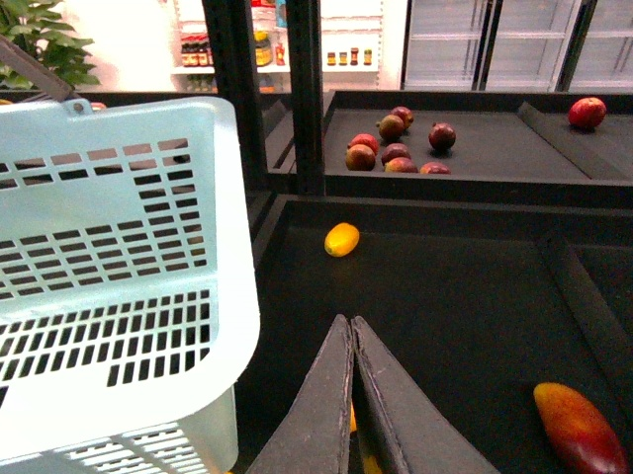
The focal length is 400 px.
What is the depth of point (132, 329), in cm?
39.8
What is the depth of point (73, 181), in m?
0.353
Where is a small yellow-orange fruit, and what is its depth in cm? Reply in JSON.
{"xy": [341, 239], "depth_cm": 78.0}
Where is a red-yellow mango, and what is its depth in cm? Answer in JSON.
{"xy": [579, 430], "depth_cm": 44.8}
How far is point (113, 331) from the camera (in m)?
0.393
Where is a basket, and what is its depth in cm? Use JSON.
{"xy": [119, 276], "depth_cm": 42.5}
